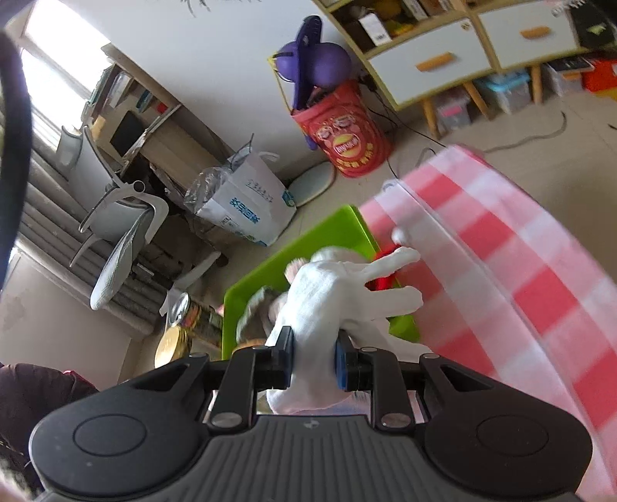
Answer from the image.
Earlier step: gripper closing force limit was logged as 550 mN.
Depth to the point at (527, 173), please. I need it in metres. 0.602
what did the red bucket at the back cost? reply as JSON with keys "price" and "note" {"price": null, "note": "can't tell the price from the photo"}
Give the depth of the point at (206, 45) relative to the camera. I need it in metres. 0.865
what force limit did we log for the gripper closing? 550 mN
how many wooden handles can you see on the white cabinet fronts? Two
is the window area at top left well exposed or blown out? Blown out
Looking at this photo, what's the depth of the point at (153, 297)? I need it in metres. 1.575
